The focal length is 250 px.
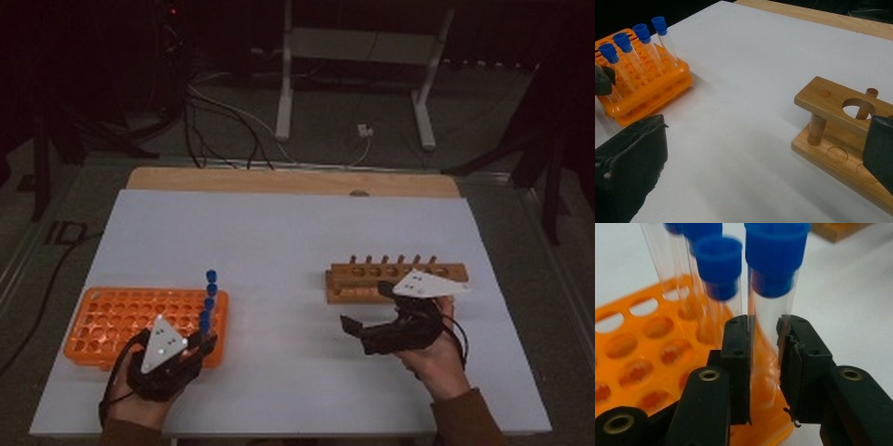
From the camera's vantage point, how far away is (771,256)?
0.06 meters

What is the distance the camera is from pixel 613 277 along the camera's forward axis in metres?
0.25

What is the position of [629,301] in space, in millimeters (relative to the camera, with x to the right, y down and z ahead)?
(-73, -21, 158)

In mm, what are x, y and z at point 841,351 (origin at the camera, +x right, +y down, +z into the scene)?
(76, 13, 193)

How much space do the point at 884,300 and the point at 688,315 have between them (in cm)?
18.2

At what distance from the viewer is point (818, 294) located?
0.766 ft

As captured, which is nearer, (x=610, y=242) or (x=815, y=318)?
(x=815, y=318)

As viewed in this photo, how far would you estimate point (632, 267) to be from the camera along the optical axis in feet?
0.86

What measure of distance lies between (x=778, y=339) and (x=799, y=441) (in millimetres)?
99

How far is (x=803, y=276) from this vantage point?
9.86 inches

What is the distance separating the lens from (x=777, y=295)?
2.74 inches

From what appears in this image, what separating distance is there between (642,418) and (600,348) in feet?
0.30

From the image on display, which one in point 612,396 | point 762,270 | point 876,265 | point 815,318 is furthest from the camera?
point 876,265

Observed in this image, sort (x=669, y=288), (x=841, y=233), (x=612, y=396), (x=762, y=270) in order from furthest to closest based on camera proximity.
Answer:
1. (x=841, y=233)
2. (x=669, y=288)
3. (x=612, y=396)
4. (x=762, y=270)

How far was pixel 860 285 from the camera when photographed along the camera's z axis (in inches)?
9.51

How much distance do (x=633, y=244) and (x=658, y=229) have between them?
187 mm

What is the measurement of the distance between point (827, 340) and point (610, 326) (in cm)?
18.1

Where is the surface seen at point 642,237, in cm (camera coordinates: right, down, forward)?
(-12.4, -11.9, 29.9)

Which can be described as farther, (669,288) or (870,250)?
(870,250)

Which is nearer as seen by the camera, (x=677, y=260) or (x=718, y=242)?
(x=718, y=242)

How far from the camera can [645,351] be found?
134 millimetres

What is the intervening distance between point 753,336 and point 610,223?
0.33 meters

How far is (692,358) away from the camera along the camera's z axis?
132 mm
